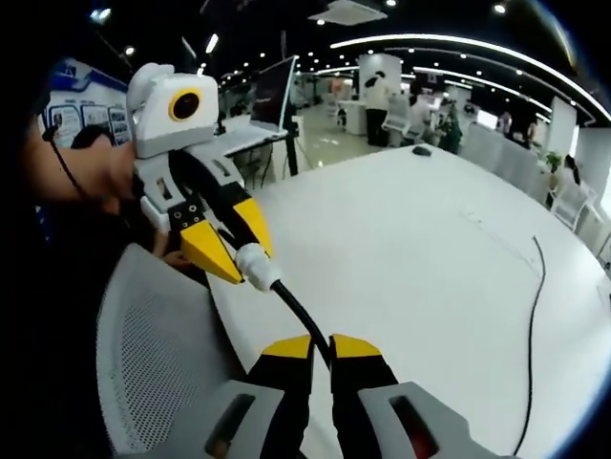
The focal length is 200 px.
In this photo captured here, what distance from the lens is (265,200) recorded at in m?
0.525

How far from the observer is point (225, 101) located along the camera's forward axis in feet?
12.765

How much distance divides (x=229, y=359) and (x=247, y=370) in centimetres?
4.3

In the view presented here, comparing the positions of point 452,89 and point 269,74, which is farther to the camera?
point 452,89

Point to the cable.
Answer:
(305, 317)

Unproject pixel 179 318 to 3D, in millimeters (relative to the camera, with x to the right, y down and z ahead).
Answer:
(-188, 113, 219)

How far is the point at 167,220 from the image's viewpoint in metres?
0.110

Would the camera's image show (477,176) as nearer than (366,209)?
No

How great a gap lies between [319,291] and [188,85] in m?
0.307

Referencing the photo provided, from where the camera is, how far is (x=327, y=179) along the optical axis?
0.598 metres

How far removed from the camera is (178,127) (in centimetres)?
11.7

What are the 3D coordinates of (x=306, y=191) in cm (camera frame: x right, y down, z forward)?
(-1.9, -12.5, 54.3)

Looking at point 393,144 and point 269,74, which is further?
point 393,144

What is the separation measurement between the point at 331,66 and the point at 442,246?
608.0 cm

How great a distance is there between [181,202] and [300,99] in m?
5.886

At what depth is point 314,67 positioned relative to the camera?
415.4 cm

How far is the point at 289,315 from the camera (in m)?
0.275

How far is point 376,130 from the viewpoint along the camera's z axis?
298.4 cm
